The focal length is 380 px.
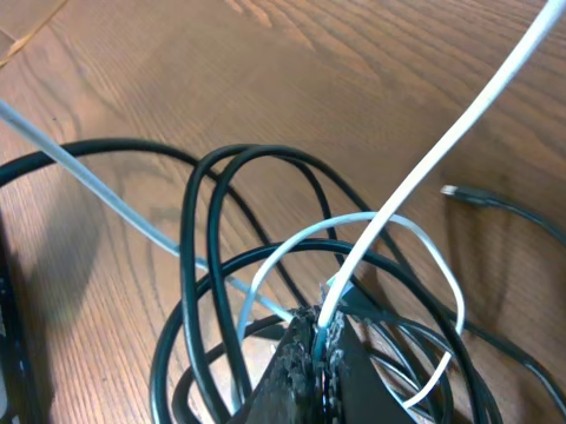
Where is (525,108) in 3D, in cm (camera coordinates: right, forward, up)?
(15.8, 23.7, 6.7)

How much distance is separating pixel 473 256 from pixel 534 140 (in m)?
0.084

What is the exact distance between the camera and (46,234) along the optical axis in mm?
434

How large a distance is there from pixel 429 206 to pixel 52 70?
626 millimetres

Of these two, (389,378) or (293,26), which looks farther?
(293,26)

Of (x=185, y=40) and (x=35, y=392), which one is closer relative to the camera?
(x=35, y=392)

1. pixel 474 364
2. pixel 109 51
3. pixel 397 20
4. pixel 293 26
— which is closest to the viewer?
pixel 474 364

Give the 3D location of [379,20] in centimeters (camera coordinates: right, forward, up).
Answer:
(8.6, 33.2, 17.0)

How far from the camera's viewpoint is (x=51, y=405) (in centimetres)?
32.7

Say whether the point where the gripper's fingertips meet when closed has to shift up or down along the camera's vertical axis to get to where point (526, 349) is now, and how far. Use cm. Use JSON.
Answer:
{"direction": "down", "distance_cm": 3.6}

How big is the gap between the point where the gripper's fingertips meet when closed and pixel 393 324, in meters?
0.138

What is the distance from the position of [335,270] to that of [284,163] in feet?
0.343

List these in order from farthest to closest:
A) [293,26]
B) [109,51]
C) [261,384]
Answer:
1. [109,51]
2. [293,26]
3. [261,384]

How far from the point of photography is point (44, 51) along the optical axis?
2.190ft

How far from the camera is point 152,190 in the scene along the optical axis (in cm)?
38.0

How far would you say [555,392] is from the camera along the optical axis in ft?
0.567

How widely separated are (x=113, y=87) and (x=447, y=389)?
19.65 inches

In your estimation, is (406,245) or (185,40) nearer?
(406,245)

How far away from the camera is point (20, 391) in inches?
12.94

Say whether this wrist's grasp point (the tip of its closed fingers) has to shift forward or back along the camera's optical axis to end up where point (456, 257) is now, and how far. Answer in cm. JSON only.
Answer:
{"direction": "forward", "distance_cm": 12.6}

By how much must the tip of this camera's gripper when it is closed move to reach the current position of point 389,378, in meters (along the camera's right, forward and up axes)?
(0.053, 0.116, -0.059)

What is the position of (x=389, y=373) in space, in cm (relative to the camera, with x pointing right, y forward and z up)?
(6.0, 21.1, -9.1)

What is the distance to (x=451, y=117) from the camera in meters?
0.260

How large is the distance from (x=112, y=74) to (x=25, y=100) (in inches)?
7.70

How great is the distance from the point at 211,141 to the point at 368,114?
15.3 cm

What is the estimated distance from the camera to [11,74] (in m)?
0.688

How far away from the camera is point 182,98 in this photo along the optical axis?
16.57 inches
